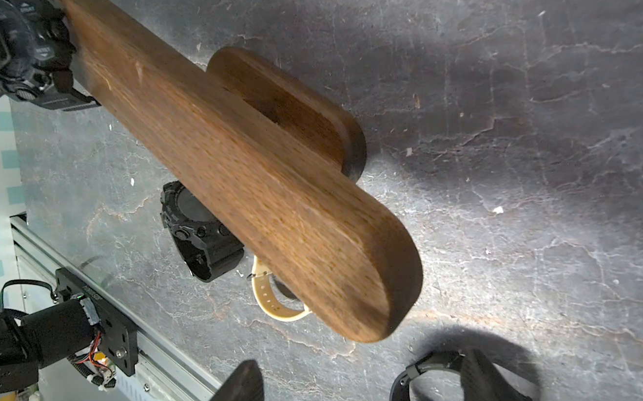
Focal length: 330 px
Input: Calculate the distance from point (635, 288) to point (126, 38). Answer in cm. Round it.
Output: 25 cm
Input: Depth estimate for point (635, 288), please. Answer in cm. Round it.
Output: 13 cm
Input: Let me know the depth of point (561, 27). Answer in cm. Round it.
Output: 13 cm
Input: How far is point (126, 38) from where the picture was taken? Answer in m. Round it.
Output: 0.17 m
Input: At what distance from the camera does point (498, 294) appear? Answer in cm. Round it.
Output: 16 cm
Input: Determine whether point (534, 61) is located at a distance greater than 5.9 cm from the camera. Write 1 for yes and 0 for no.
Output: 1
